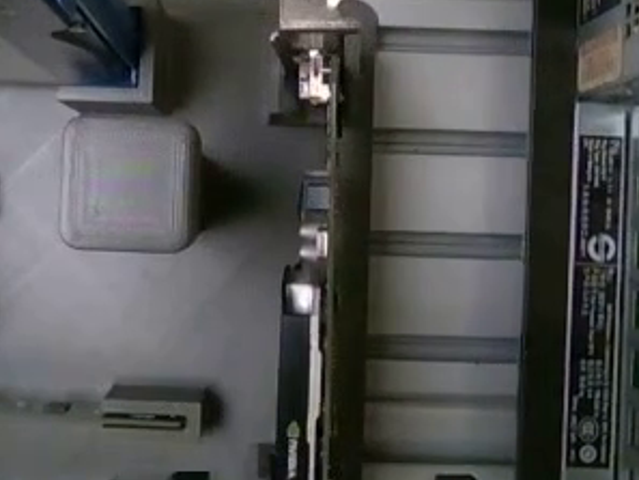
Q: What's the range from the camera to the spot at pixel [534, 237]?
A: About 31.6 centimetres.
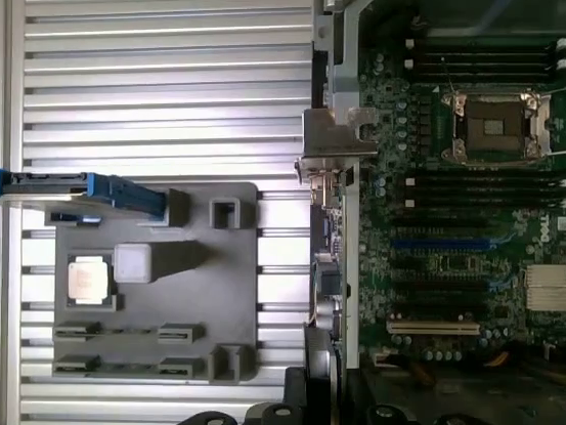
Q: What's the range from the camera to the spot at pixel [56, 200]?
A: About 29.0 centimetres.
